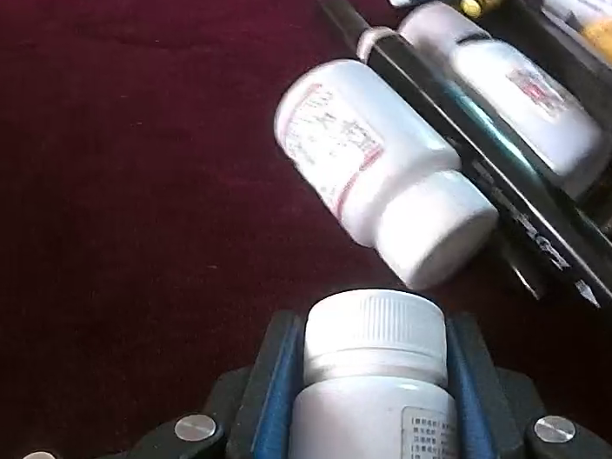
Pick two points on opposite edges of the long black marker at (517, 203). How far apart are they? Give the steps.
Physical span ≈ 1.4 cm
Edge pixels: (503, 216), (543, 180)
Span in pixels = sqrt((543 - 503)^2 + (216 - 180)^2) = 54 px
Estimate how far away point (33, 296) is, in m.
0.129
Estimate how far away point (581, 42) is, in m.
0.166
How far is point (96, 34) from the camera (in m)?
0.204
